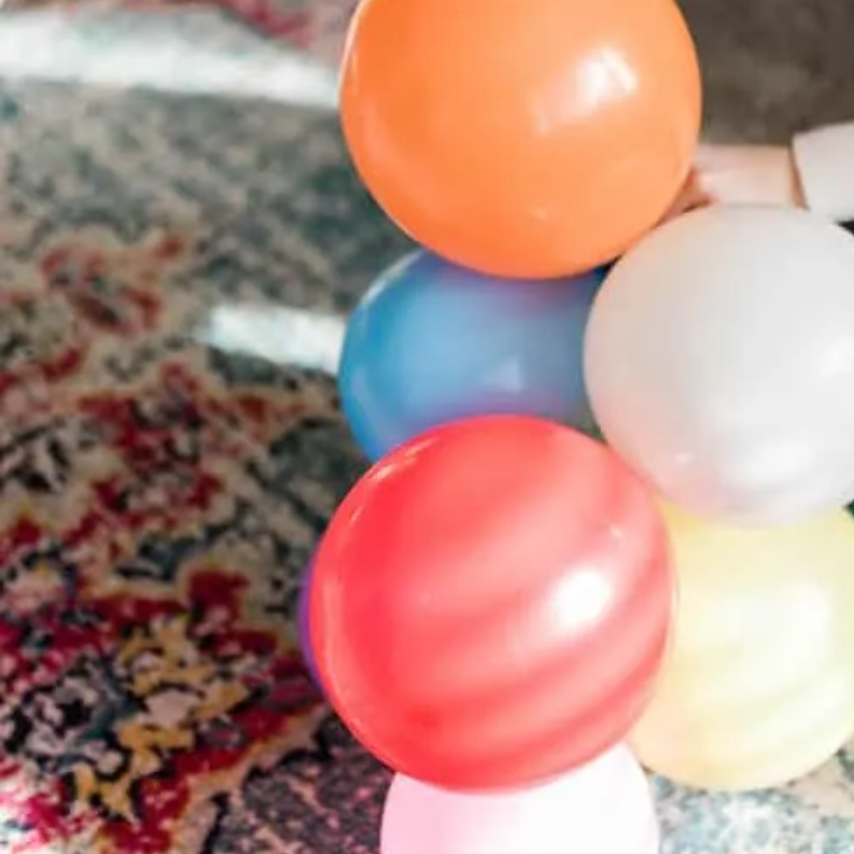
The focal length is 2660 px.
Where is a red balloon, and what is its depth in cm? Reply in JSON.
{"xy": [493, 605], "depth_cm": 152.5}
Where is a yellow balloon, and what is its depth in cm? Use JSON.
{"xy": [767, 652], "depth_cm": 170.9}
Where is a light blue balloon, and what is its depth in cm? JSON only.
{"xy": [463, 350], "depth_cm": 173.2}
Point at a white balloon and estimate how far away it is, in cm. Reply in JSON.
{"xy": [753, 364], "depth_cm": 158.7}
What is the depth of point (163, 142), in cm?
245.2
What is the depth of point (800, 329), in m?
1.596
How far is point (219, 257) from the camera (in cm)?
230.8
